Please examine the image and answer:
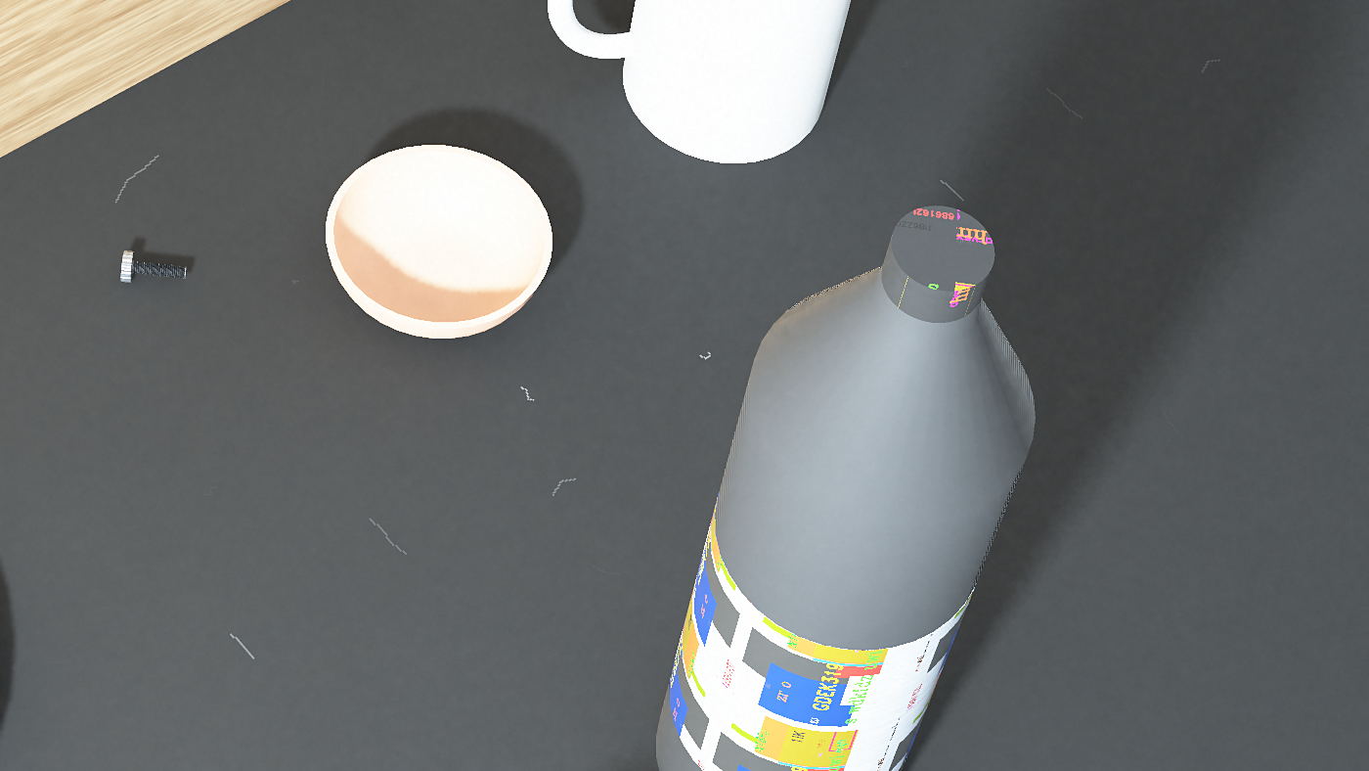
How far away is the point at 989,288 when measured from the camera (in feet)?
4.43

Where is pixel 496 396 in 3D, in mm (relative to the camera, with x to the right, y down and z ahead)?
(-72, 4, 1291)

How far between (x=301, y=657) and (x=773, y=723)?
0.20m

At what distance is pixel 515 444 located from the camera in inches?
50.38

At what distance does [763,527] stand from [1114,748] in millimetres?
256

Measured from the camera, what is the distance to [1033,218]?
54.02 inches

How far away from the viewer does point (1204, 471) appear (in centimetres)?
131.4

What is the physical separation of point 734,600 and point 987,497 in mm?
108

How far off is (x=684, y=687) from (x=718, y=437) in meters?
0.16

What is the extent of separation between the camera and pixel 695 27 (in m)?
1.31

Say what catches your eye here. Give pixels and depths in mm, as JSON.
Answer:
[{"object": "bowl", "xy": [438, 241], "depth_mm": 1322}, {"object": "bottle", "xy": [852, 516], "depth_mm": 1006}]

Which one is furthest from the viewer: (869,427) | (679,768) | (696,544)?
(696,544)

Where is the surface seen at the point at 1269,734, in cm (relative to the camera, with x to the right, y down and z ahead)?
(21.6, 12.9, 125.3)

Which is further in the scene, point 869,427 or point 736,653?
point 736,653

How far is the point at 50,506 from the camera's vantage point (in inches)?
48.76

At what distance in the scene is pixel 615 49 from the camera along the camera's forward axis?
4.451 feet

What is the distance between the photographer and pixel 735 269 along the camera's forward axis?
1339 mm

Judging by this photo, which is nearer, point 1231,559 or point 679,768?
point 679,768
